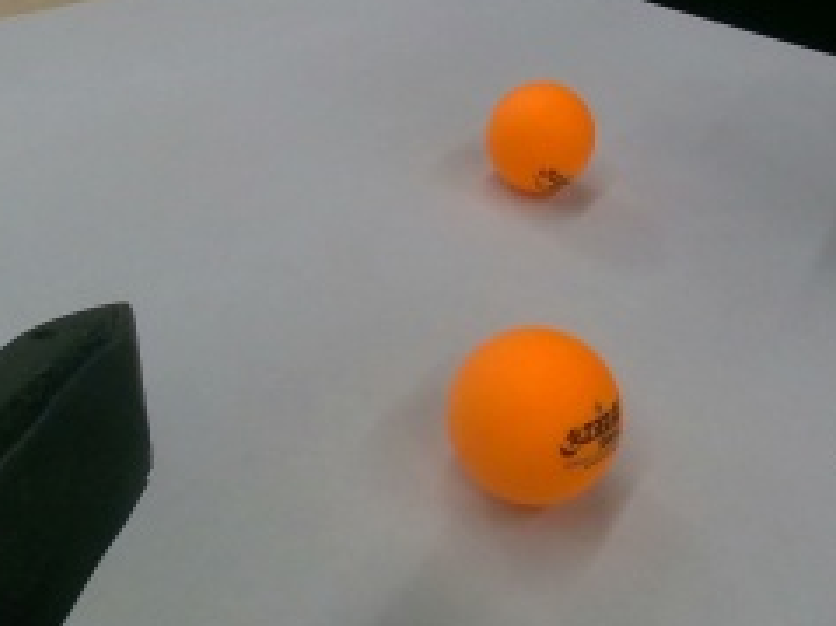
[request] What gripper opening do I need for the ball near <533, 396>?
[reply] 37mm.
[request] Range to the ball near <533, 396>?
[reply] 157mm.
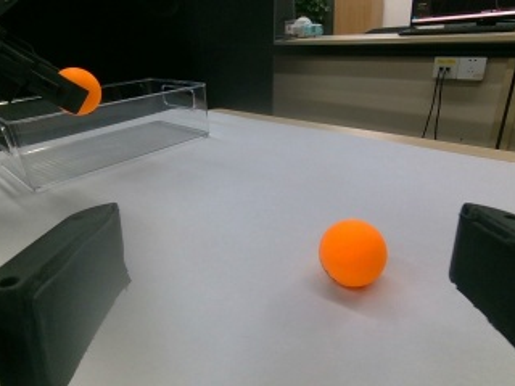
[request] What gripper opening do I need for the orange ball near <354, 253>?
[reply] 37mm.
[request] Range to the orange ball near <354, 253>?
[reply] 195mm.
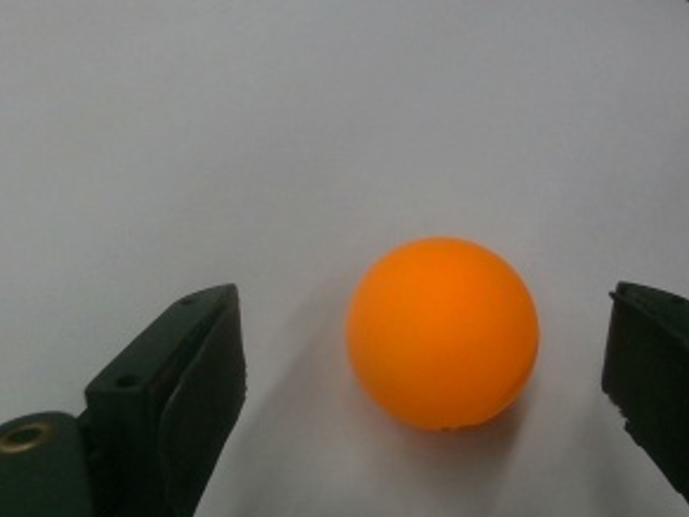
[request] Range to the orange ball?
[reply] 91mm.
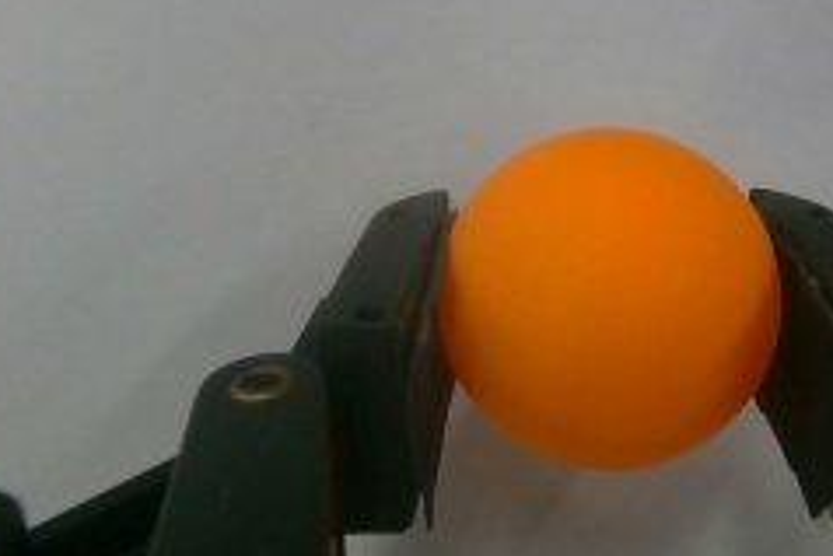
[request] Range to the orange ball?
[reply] 64mm.
